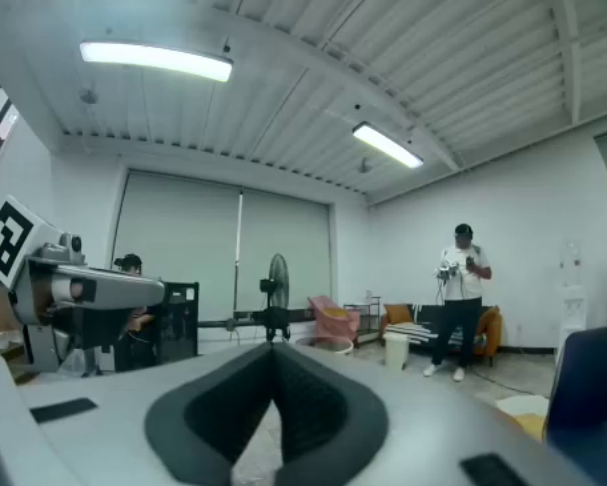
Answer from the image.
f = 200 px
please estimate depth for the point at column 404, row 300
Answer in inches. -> 137.9 in
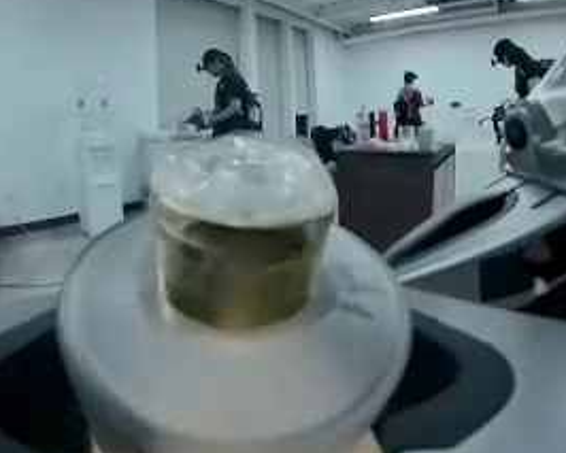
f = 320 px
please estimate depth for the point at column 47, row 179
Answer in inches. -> 94.1 in
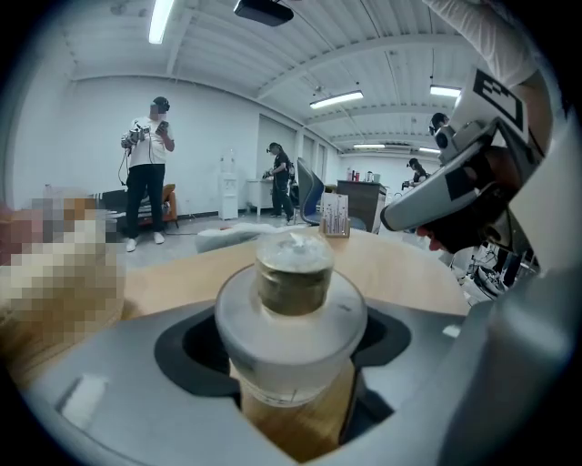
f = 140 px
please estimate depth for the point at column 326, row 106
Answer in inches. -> 113.5 in
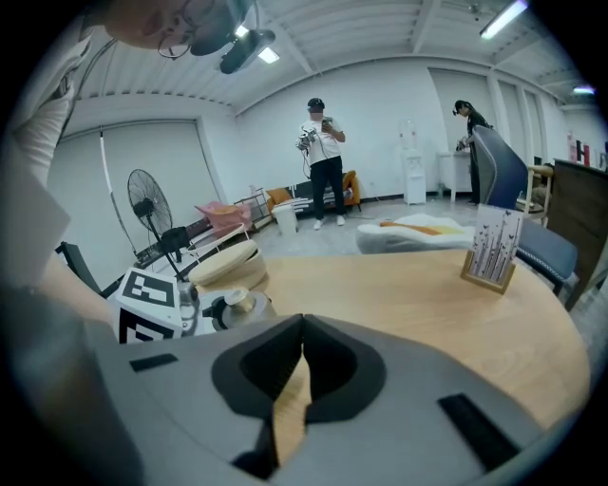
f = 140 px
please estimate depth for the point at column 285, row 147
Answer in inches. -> 105.7 in
